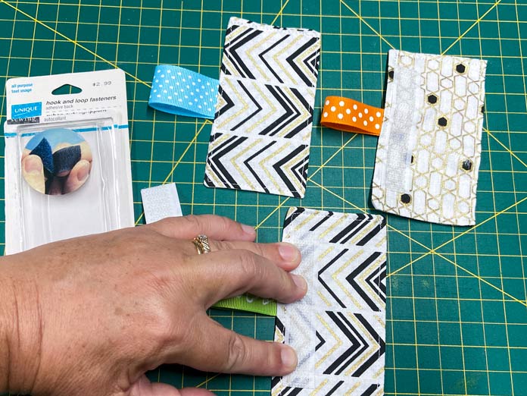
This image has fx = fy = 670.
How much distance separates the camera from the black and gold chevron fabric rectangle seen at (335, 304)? 36.2 centimeters.
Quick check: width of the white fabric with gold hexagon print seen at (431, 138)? 5.7 centimeters.
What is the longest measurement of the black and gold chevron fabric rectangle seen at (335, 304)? 9.7 centimeters.
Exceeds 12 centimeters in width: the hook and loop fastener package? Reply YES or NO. NO.
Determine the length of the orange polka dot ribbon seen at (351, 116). 3.5 centimeters.
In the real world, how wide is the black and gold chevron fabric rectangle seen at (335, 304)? 5.7 centimeters.
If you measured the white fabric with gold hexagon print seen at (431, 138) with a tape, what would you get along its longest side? 9.4 centimeters.
